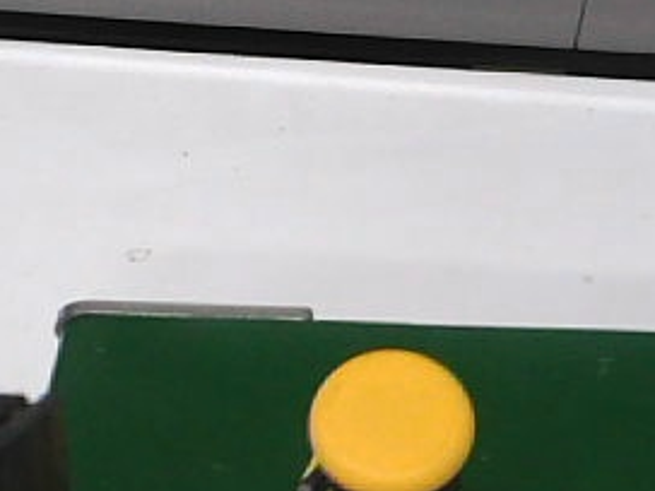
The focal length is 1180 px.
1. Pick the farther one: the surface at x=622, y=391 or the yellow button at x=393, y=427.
The surface at x=622, y=391
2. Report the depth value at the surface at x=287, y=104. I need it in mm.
535 mm
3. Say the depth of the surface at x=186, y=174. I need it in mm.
510 mm
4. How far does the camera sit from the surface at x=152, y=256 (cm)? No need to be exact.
48 cm
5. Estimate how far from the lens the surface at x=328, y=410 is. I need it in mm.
272 mm
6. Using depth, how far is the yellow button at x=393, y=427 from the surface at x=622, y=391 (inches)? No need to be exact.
5 in
